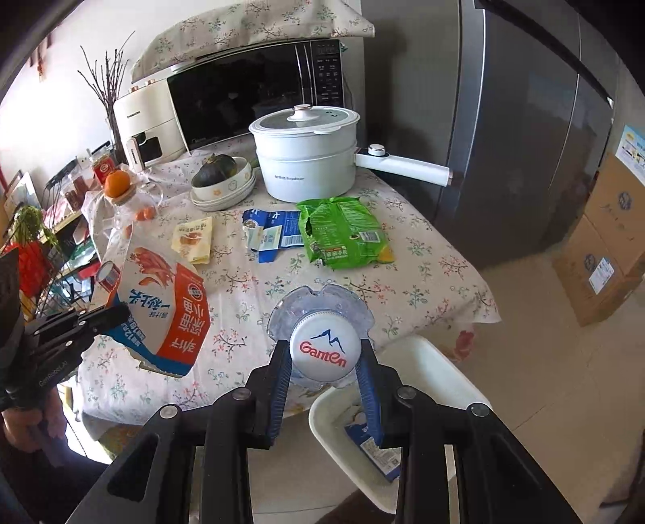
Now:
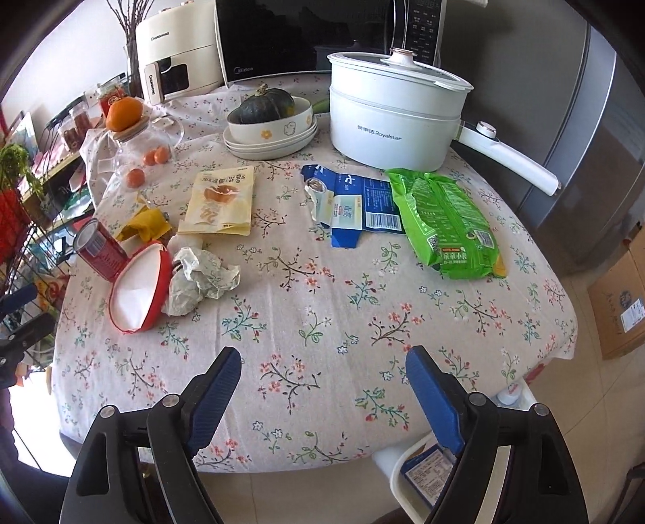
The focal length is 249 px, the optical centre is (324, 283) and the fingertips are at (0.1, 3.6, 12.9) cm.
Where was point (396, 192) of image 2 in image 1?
[301, 218]
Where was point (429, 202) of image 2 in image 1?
[325, 220]
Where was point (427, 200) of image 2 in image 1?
[323, 219]
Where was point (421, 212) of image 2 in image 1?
[314, 228]
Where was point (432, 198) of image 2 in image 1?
[328, 217]
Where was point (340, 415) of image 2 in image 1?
[257, 360]
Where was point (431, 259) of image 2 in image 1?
[313, 258]
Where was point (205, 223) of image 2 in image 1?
[181, 259]
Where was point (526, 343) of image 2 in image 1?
[411, 307]
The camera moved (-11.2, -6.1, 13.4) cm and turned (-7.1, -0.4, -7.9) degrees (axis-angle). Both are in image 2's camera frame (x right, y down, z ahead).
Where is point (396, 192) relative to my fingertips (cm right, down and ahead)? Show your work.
Match in image 1: (301, 218)
Lens distortion: too large to triangulate
Depth ≈ 29.9 cm
Right of the camera ≈ 9.5 cm
Down from the camera ≈ -12.0 cm
From the fingertips = (right, down, depth) − fingertips = (9.5, -12.0, 29.9) − (0.1, 3.6, 12.9) = (9.4, -15.6, 17.0) cm
Between the fingers? no
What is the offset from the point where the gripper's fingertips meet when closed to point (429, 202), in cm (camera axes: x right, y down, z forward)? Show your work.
Match in image 1: (325, 220)
Lens distortion: too large to triangulate
Depth ≈ 28.7 cm
Right of the camera ≈ 13.6 cm
Down from the camera ≈ -10.5 cm
From the fingertips = (right, down, depth) − fingertips = (13.6, -10.5, 28.7) − (0.1, 3.6, 12.9) = (13.5, -14.1, 15.8) cm
Between the fingers? no
